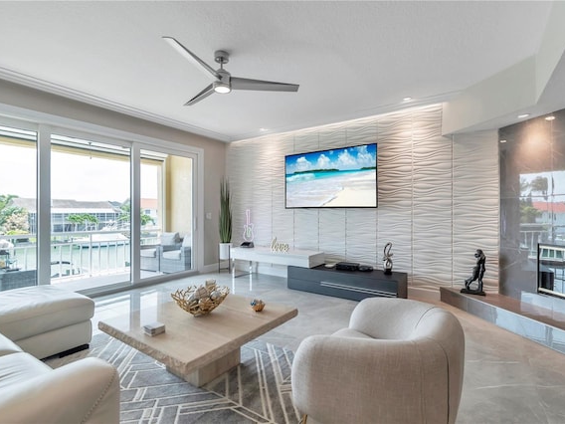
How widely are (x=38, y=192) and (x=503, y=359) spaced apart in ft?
16.7

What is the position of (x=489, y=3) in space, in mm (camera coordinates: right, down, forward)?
(1439, -1443, 1926)

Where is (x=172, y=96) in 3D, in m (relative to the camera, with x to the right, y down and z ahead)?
(-1.40, -1.48, 3.68)

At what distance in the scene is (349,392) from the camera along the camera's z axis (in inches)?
45.8

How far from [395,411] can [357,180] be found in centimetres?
339

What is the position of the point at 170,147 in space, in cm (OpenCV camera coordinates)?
(-190, -109, 491)

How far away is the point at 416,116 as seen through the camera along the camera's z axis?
3.83 m

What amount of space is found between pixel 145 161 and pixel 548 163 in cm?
528

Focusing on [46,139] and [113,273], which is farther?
[113,273]

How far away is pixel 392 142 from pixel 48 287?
14.0 ft

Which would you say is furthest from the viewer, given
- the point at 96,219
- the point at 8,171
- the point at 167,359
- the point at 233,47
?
the point at 96,219

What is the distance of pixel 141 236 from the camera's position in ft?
15.0

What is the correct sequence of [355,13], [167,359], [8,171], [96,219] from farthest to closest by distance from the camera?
[96,219] → [8,171] → [355,13] → [167,359]

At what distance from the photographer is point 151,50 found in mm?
2620

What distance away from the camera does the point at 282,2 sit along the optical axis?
2.00 meters

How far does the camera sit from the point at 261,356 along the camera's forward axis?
7.45 ft

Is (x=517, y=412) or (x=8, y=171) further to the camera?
(x=8, y=171)

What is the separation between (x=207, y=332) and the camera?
1812 mm

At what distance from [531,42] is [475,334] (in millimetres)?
2611

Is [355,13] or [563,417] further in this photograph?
[355,13]

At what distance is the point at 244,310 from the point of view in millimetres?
2222

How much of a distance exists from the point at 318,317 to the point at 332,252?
61.3 inches

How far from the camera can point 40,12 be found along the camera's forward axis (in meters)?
2.16
